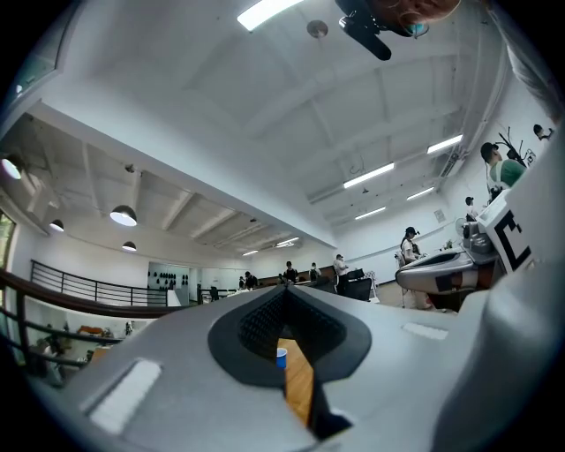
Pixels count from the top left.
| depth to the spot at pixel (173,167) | 0.94 metres. |
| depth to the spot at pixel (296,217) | 2.86 metres. |
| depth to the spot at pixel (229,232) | 5.77 metres. |
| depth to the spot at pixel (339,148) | 2.75 metres. |
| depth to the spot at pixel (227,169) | 1.55 metres. |
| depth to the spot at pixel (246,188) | 1.76 metres. |
